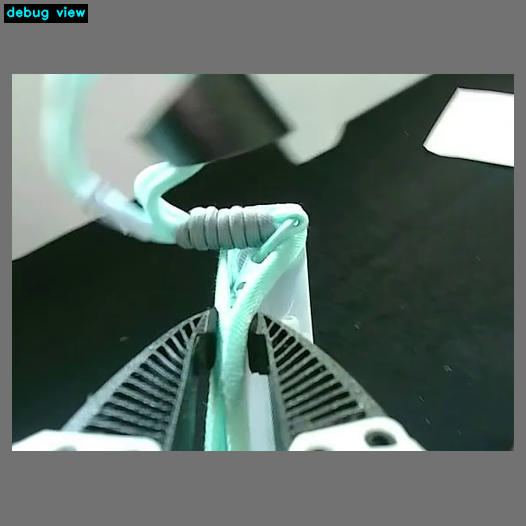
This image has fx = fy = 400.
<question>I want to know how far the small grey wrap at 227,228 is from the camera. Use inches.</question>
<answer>6.0 inches</answer>
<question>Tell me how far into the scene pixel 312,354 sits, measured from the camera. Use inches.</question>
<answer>4.3 inches</answer>
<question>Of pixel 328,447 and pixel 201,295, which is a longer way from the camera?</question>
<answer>pixel 201,295</answer>
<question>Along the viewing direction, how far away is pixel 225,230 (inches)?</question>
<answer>6.0 inches</answer>
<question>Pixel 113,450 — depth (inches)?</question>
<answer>2.9 inches</answer>
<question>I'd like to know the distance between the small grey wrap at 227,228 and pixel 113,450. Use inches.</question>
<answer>3.6 inches</answer>
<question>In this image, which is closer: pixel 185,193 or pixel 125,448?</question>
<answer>pixel 125,448</answer>
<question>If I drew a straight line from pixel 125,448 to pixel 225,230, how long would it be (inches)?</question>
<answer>3.5 inches</answer>
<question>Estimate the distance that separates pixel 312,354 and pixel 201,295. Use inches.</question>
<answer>16.4 inches</answer>
